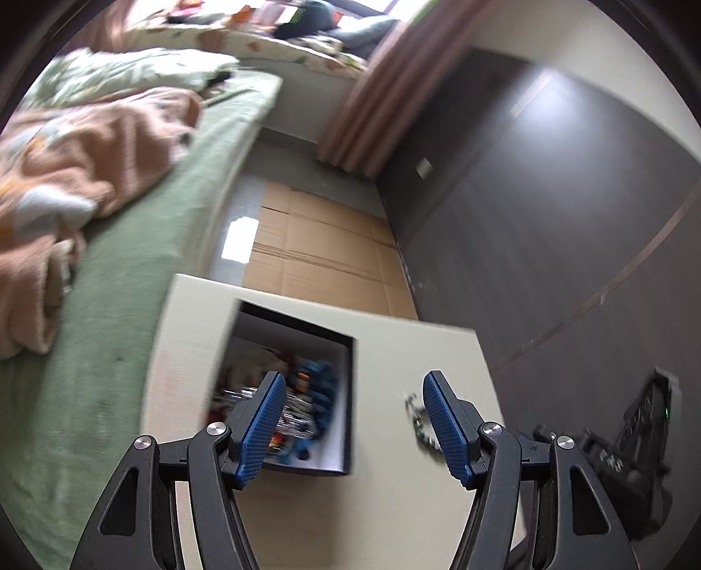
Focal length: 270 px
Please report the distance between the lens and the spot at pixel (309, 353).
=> about 23.5 centimetres
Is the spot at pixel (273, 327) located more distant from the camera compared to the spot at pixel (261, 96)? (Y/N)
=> N
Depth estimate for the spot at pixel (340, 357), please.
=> about 23.0 centimetres
